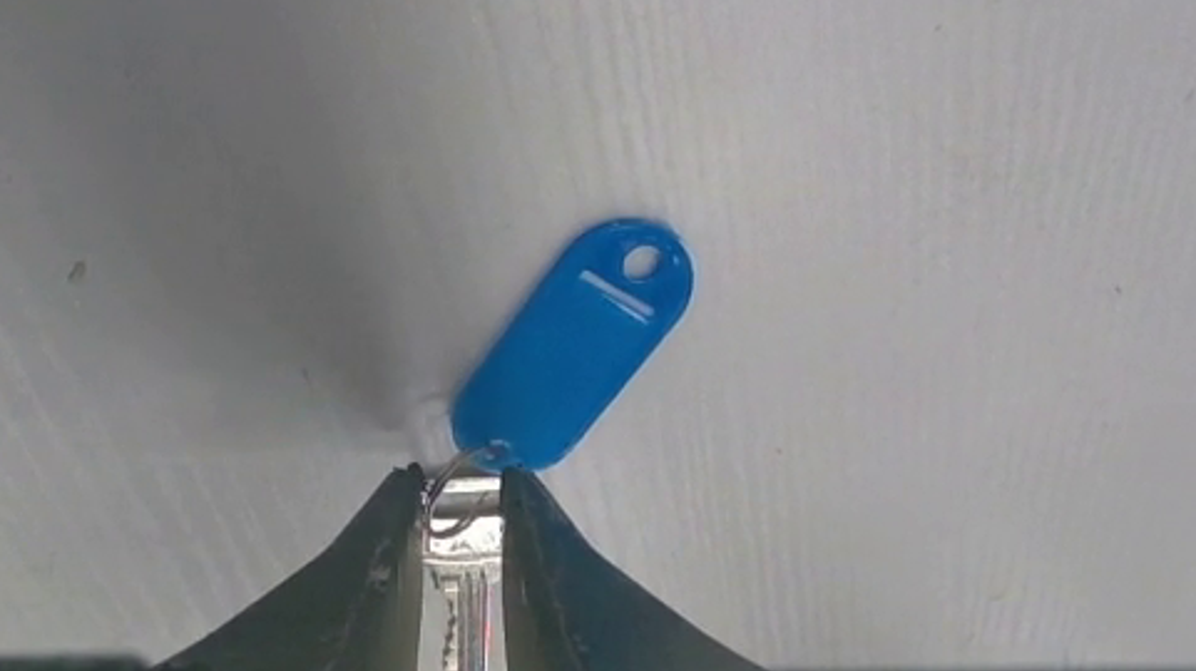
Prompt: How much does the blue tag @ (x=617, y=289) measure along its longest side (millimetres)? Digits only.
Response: 47

